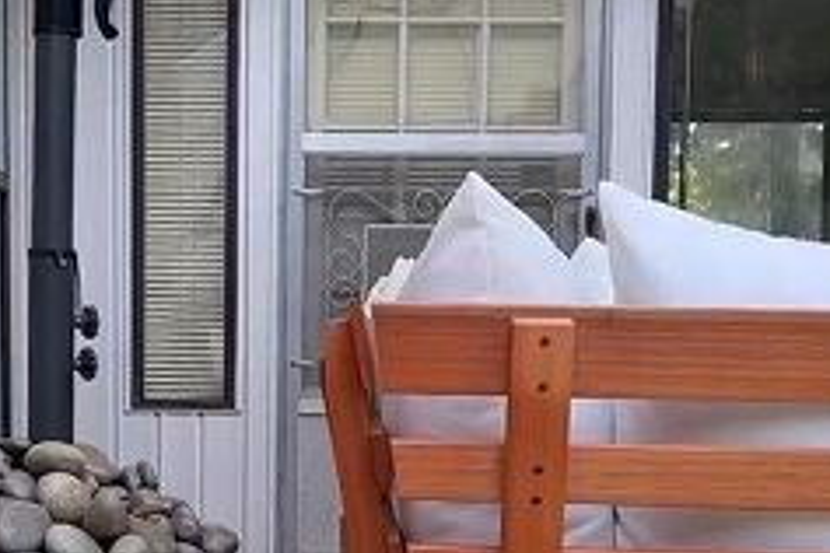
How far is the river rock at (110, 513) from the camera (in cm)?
200.4
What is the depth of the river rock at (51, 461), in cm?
210.9
